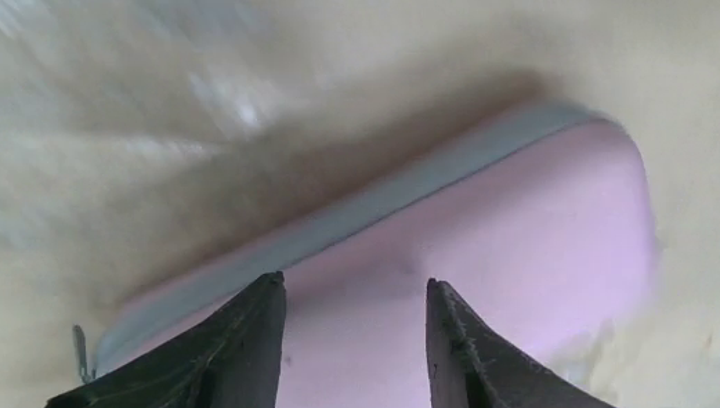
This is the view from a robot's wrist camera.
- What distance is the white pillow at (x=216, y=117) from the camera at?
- not found
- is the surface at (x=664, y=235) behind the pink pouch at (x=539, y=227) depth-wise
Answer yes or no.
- yes
